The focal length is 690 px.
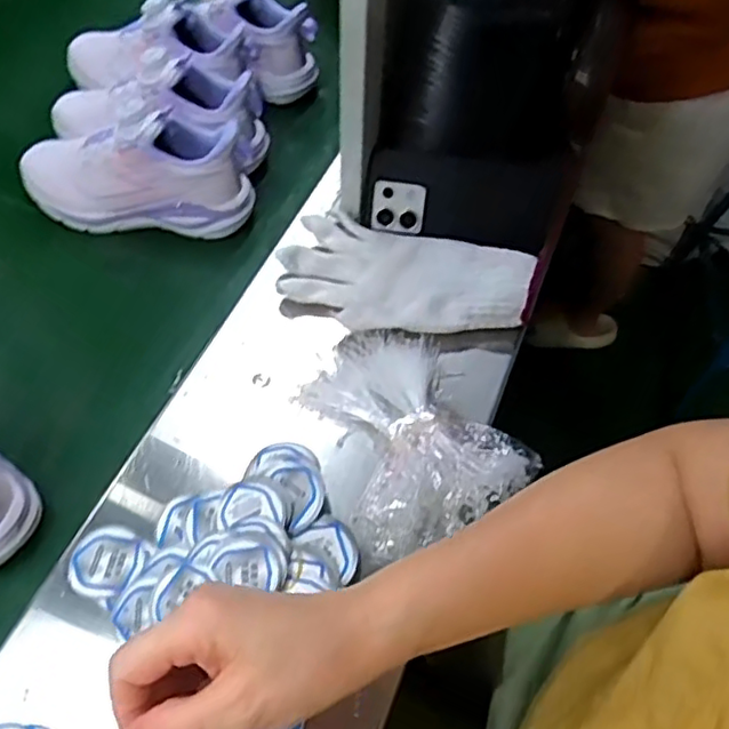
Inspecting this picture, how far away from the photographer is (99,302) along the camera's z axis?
63.3 centimetres

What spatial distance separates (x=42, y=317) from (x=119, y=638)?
0.309 m

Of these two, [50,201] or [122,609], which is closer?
[122,609]

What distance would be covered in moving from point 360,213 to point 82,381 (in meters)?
0.285

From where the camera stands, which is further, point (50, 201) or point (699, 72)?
point (699, 72)

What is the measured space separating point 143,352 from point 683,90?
80.0cm

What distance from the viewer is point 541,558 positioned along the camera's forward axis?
13.51 inches

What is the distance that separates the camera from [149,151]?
0.604 meters

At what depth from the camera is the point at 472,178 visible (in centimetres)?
60.4

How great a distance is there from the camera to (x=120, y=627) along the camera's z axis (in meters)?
0.436

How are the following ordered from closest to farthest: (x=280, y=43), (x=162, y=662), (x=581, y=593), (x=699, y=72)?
(x=162, y=662)
(x=581, y=593)
(x=280, y=43)
(x=699, y=72)

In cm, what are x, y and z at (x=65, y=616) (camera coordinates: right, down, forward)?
(-19.1, 16.1, 44.0)

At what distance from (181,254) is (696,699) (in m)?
0.554

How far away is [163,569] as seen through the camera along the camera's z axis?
451 millimetres

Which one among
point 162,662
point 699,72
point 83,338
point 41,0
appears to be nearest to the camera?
point 162,662

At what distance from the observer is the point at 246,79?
0.664 meters

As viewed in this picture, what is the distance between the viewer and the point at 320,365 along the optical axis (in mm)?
548

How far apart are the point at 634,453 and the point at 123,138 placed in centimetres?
48.8

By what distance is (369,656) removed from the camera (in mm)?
301

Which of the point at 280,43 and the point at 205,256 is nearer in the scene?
the point at 205,256

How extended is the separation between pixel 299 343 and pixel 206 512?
16.4 cm

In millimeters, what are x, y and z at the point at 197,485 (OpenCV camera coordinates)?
(-122, 88, 504)

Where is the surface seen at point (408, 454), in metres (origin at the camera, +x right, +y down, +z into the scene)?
(0.031, 0.063, 0.485)
